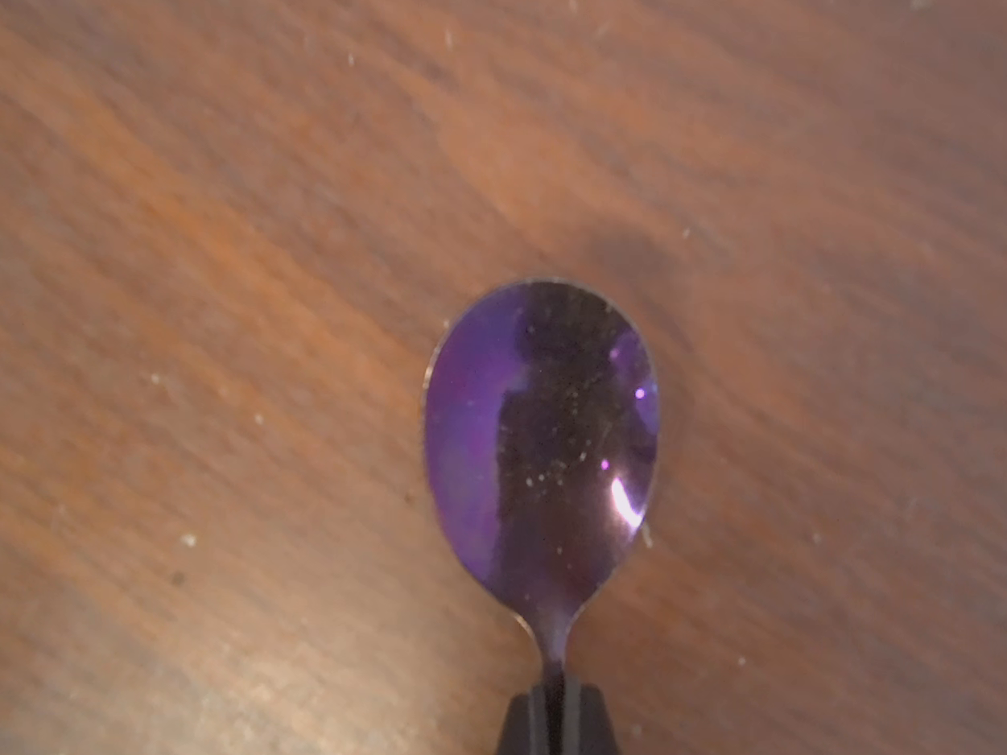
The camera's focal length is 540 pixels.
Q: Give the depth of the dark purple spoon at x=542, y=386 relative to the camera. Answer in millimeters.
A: 90 millimeters
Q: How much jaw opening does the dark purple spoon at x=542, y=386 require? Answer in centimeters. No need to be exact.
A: 4 centimeters
